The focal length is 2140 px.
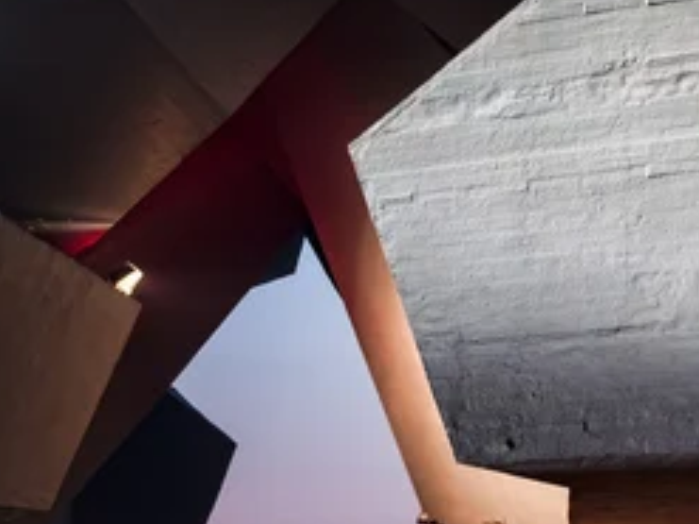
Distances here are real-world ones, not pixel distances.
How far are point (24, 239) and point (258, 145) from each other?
631 centimetres

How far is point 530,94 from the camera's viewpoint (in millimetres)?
13033

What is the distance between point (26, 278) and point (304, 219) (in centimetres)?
825

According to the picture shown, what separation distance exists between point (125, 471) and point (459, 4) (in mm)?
13748

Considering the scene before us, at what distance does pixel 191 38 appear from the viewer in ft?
55.6

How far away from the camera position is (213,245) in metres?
24.0

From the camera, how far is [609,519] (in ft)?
55.7

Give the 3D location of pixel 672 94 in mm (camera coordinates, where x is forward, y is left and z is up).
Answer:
(12726, -1891, 983)

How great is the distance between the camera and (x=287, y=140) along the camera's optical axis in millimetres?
21776

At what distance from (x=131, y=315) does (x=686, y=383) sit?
7.85m

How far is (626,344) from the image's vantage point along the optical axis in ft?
42.0

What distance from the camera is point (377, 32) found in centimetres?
2001

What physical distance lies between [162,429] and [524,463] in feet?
49.7

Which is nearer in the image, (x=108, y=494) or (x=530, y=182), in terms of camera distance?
(x=530, y=182)

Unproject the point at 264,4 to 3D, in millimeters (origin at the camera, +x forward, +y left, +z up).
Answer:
(17428, 692, 2105)

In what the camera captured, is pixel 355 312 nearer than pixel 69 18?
No

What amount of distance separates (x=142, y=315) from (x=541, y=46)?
10919mm

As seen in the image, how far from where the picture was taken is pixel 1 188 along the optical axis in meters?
18.5

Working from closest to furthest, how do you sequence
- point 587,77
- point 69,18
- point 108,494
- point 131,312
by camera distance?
point 587,77, point 69,18, point 131,312, point 108,494

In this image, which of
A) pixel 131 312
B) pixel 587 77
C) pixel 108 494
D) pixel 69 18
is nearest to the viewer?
pixel 587 77

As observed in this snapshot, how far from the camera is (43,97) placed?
1745 centimetres

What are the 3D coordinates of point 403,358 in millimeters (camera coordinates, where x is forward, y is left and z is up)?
(21925, -544, -980)

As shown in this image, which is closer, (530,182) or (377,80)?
(530,182)
